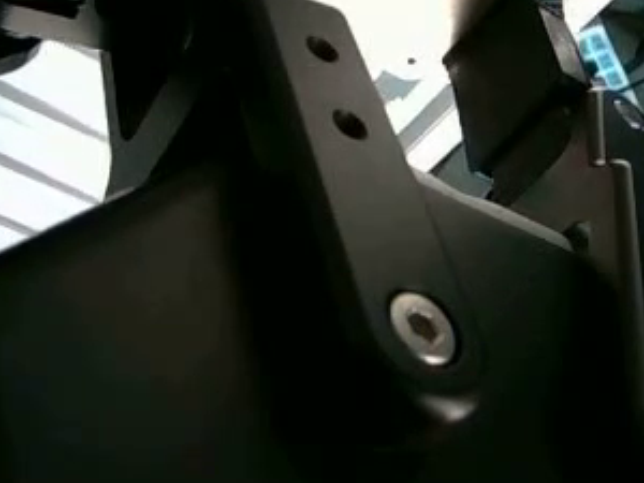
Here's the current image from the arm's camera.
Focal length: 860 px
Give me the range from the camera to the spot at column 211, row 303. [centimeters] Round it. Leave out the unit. 7
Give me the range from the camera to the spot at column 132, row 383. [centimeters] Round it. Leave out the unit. 6
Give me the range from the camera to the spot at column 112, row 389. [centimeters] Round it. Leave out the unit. 6
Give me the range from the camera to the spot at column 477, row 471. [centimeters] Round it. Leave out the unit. 7
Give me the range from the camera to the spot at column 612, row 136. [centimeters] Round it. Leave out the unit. 12
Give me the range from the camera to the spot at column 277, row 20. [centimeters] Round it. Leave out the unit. 9
